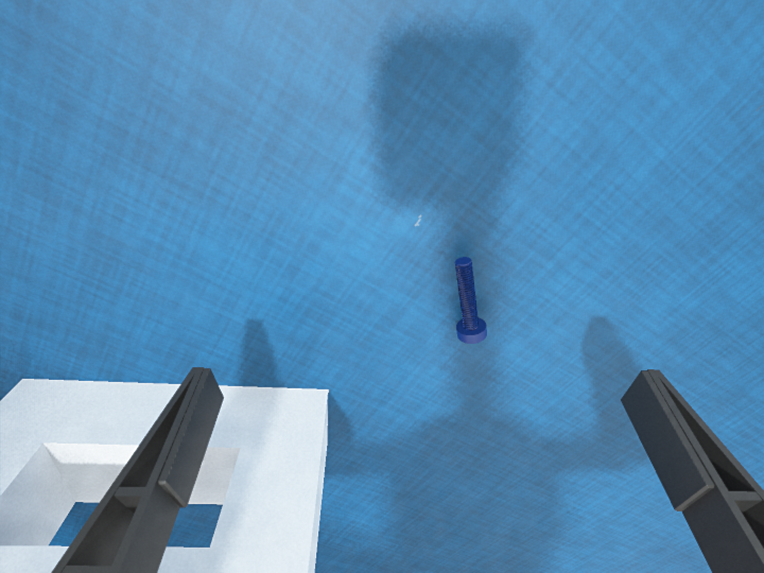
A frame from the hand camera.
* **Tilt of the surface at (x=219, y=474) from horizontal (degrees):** 0
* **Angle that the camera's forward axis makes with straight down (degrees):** 32
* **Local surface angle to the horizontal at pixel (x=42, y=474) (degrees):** 90
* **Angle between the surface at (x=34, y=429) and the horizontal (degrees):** 90
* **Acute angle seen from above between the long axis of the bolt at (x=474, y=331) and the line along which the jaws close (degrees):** 78
